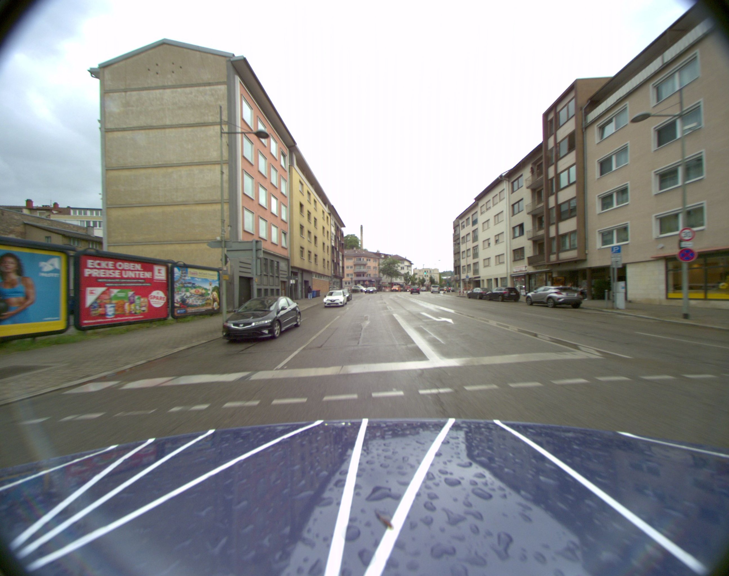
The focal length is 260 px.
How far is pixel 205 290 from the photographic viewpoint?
1501 cm

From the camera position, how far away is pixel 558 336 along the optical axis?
25.2ft

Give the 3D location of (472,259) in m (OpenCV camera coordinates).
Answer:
(19.46, -5.74, 46.55)

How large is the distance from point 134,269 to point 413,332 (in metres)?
11.8

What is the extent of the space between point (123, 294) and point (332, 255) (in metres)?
39.7

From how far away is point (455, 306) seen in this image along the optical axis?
19.6 m

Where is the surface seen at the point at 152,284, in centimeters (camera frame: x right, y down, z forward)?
(-971, -30, 1167)

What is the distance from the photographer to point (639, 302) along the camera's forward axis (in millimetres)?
17525

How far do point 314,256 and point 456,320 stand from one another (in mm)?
28866

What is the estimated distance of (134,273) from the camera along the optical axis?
10822 millimetres

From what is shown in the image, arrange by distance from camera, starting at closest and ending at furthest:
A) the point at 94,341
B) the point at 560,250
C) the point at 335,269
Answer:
the point at 94,341 → the point at 560,250 → the point at 335,269

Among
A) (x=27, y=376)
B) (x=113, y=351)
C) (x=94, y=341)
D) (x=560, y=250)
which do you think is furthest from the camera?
(x=560, y=250)

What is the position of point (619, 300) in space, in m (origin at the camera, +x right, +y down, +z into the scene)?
(15.01, 0.58, 15.17)

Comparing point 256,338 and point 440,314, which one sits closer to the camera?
point 256,338

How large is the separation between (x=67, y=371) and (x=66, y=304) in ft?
13.3

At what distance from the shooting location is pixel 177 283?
13024mm

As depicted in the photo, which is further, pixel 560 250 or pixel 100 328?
pixel 560 250

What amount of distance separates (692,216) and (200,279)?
93.7ft

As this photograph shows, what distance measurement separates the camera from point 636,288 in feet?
58.1

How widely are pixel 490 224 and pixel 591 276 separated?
19317 mm

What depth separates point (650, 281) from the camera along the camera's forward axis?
16.8m

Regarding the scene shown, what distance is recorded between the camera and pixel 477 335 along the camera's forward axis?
26.6 feet

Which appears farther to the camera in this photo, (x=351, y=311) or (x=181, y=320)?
(x=351, y=311)
